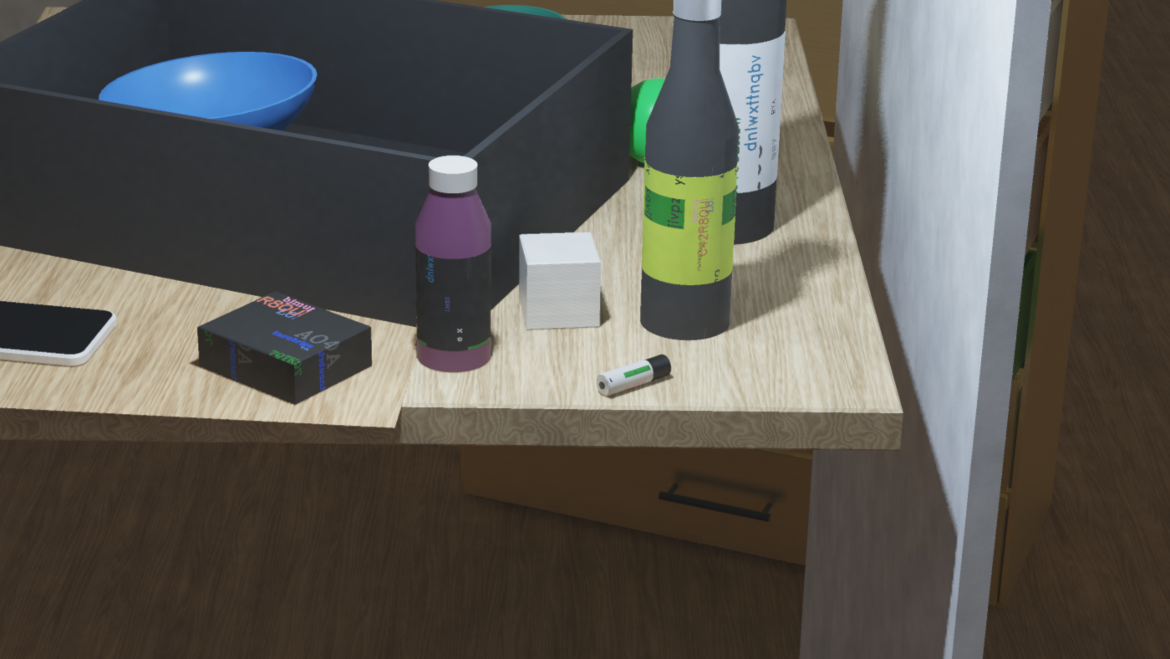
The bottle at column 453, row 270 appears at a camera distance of 1.52 meters.
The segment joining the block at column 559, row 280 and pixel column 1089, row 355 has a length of 2.23 meters.
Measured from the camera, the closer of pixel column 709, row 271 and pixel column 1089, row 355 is pixel column 709, row 271.
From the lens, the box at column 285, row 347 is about 1.52 meters away.
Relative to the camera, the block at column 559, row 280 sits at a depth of 1.60 meters.
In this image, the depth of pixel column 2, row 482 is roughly 3.27 meters.
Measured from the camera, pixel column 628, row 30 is 1.80 meters away.
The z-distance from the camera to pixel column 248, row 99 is 1.81 meters.
